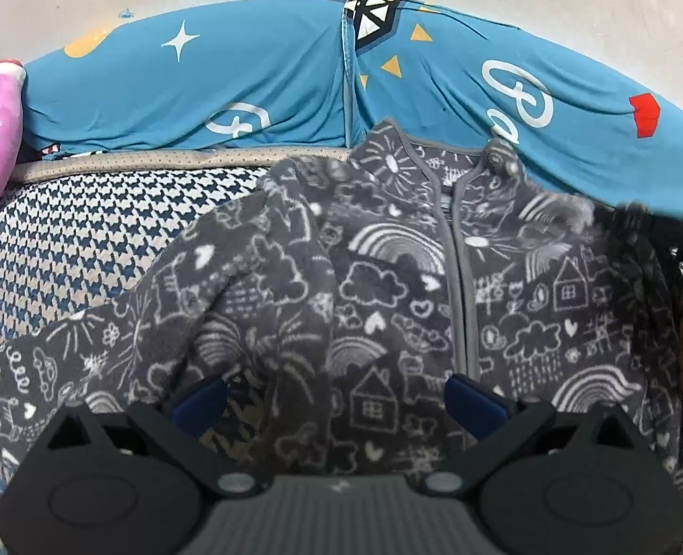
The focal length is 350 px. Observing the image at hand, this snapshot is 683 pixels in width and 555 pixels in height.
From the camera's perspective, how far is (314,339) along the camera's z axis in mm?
144

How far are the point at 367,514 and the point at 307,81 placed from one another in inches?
13.66

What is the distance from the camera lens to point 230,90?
31.5 cm

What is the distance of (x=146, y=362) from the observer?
14.5 centimetres

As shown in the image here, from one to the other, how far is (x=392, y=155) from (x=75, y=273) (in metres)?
0.283

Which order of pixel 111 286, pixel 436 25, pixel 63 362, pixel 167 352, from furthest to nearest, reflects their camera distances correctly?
pixel 436 25
pixel 111 286
pixel 63 362
pixel 167 352

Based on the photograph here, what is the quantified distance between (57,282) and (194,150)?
20.2 cm

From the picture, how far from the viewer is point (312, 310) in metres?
0.154

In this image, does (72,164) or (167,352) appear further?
(72,164)

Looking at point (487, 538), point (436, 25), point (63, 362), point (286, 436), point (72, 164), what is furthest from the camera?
point (72, 164)

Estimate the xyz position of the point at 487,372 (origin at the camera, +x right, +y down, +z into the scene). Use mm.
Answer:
(83, 53, 182)

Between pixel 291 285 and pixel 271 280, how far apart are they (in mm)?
11

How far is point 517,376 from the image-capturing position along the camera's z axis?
0.180 metres

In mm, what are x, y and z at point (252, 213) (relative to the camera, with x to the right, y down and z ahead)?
(-44, -33, 171)

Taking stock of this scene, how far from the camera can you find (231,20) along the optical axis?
0.283 m

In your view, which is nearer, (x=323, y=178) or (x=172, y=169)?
(x=323, y=178)

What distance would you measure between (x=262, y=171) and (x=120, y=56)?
253mm

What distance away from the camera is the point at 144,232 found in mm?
264

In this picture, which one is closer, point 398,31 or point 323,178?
point 323,178

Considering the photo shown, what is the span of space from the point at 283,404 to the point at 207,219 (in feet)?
0.316

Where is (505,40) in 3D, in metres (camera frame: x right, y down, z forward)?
(0.162, -0.238, 0.262)

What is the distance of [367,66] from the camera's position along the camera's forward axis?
29.1cm

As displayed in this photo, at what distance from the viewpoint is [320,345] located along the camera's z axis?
0.145 meters
